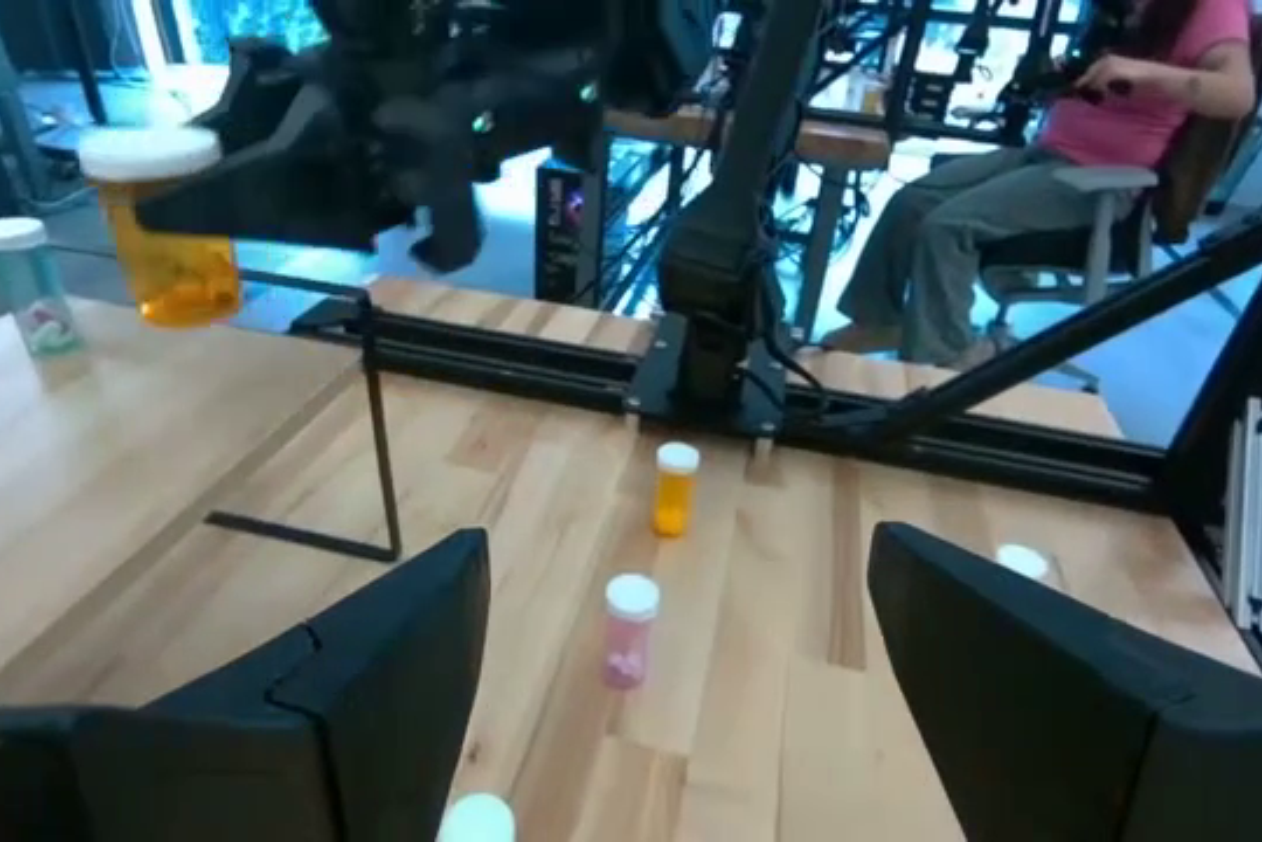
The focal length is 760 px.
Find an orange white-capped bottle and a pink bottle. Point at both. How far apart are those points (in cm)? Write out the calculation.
Orange white-capped bottle: pixel (678, 459), depth ~ 48.8 cm
Pink bottle: pixel (632, 588), depth ~ 38.6 cm
Gap in the image plane ~ 6.9 cm
Depth gap = 48.8 - 38.6 = 10.2 cm
Distance = sqrt(gap in the image plane**2 + depth gap**2) = sqrt(6.9**2 + 10.2**2) = 12.3 cm
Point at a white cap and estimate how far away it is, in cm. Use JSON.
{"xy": [127, 155], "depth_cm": 26.5}
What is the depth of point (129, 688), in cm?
38.5
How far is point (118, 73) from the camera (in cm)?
395.9
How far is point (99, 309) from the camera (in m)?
0.412
